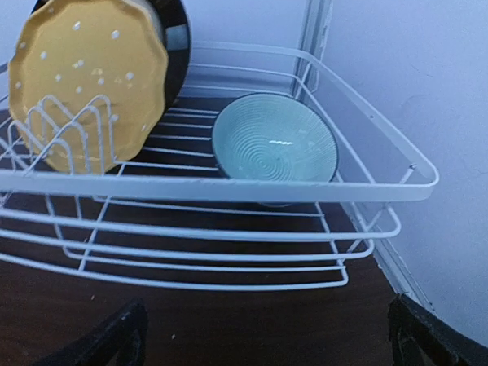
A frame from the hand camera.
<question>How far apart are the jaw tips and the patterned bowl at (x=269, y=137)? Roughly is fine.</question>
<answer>It measures 19 centimetres.</answer>
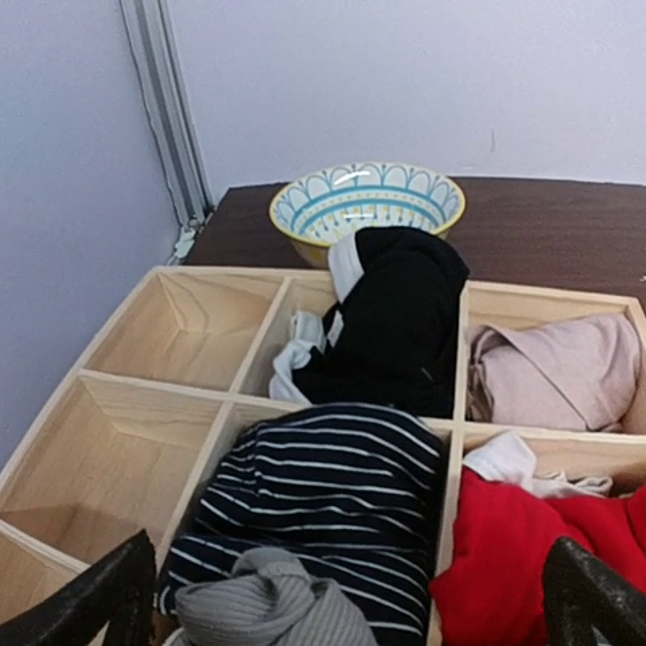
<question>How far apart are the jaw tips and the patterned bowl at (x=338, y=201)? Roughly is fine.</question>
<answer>It measures 28 centimetres.</answer>
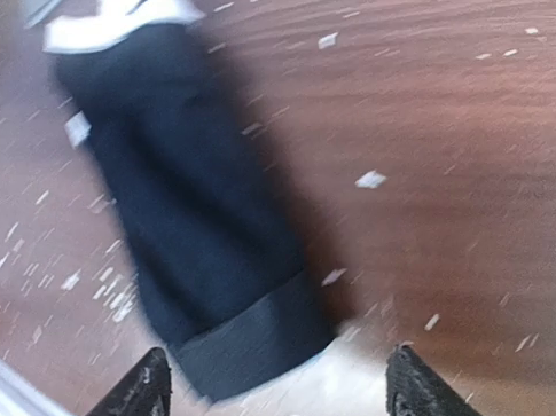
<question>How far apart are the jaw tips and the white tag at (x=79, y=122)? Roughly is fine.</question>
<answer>It measures 18 centimetres.</answer>
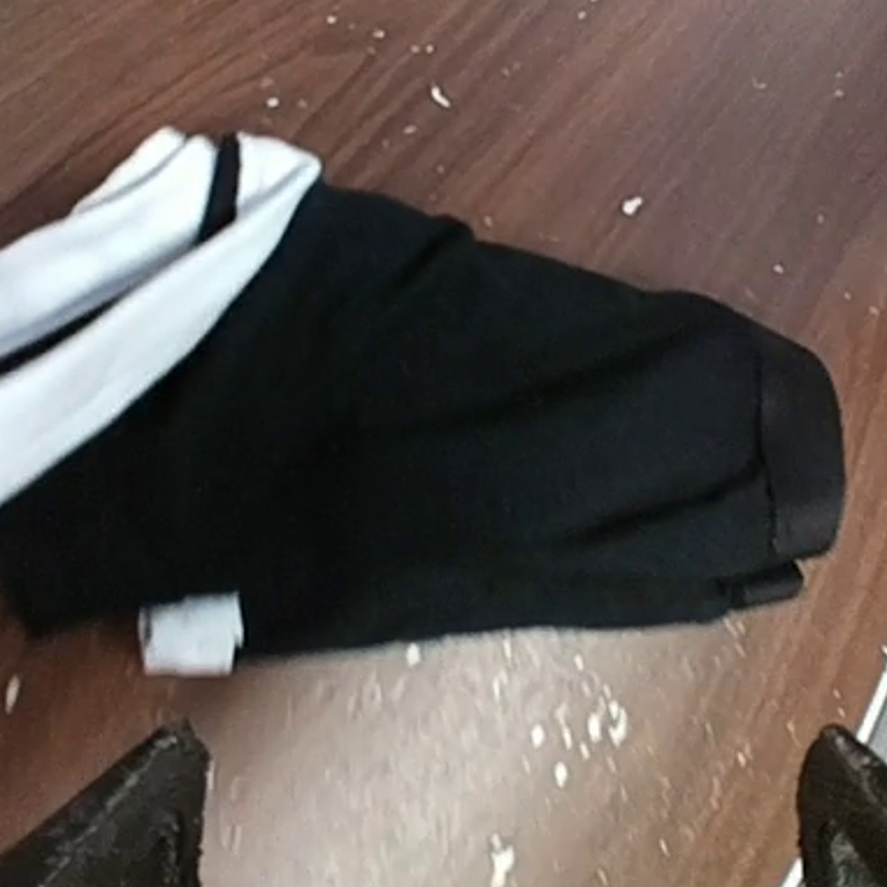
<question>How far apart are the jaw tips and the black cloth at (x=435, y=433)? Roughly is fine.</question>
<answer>It measures 8 centimetres.</answer>
